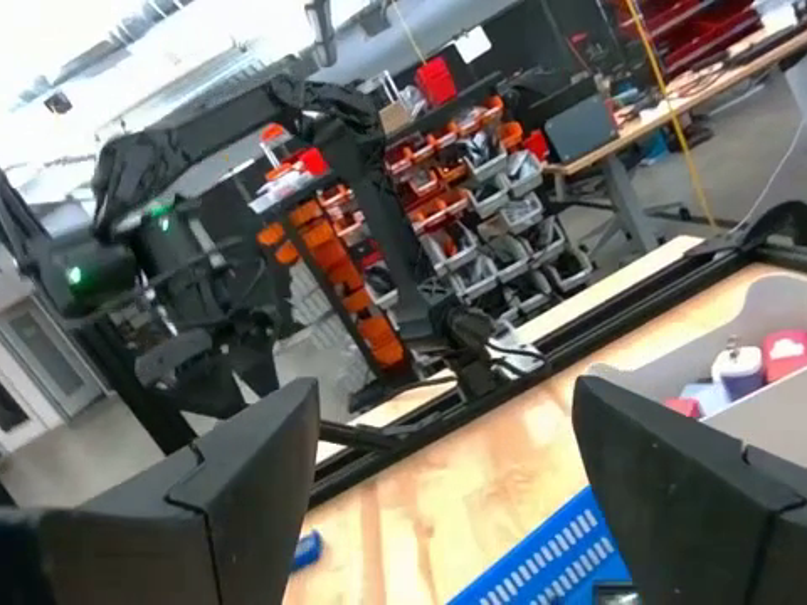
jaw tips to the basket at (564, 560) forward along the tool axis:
20.4 cm
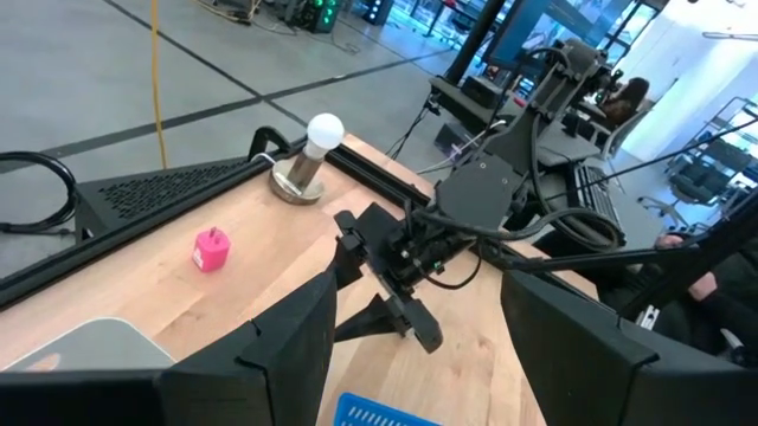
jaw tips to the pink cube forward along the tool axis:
32.7 cm
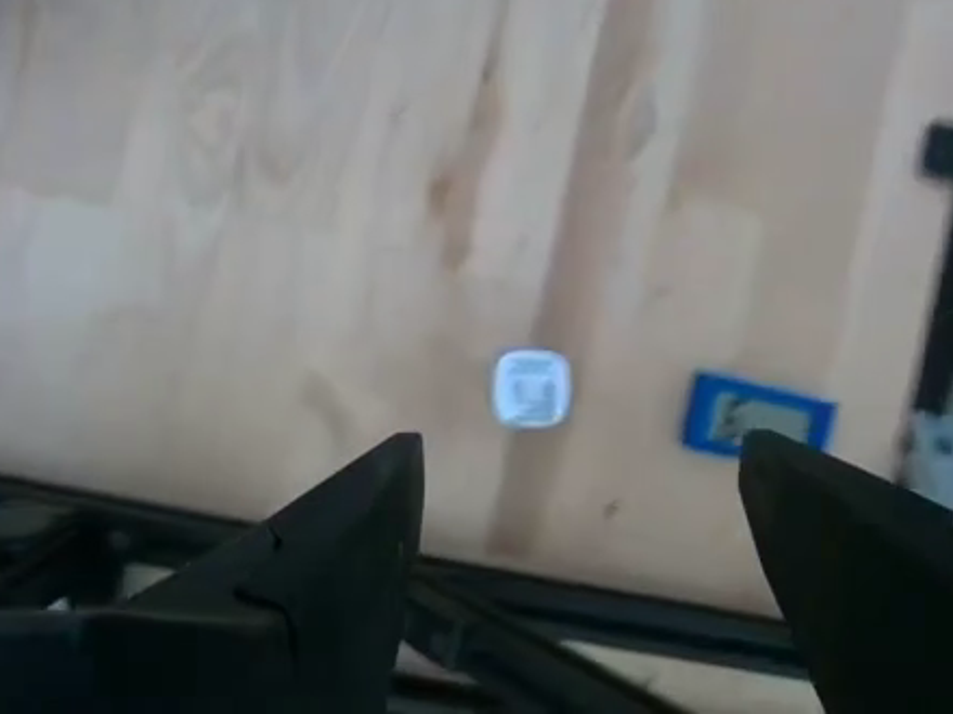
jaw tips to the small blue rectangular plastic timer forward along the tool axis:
18.4 cm
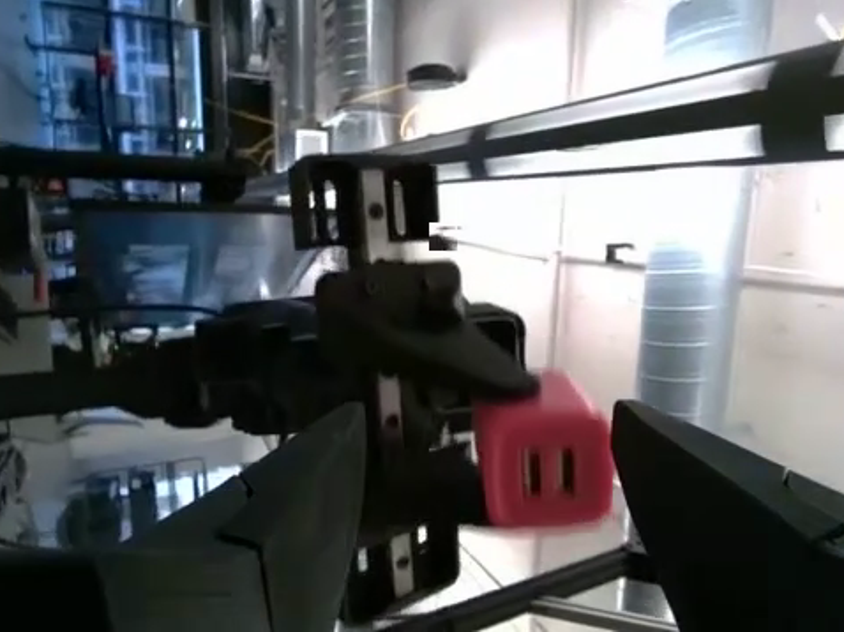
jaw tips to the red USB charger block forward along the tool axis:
3.1 cm
